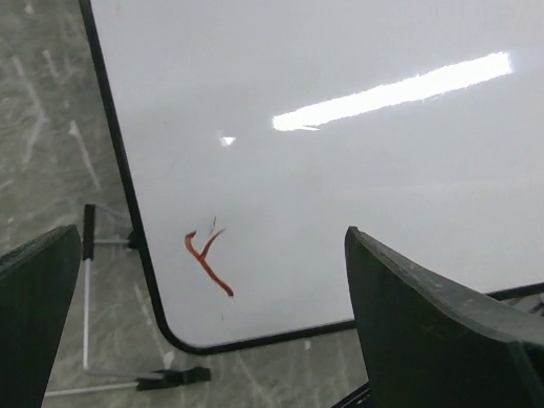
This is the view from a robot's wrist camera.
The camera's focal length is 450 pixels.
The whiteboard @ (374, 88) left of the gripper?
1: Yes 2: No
2
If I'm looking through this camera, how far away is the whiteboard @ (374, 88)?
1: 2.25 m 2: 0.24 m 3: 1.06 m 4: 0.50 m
2
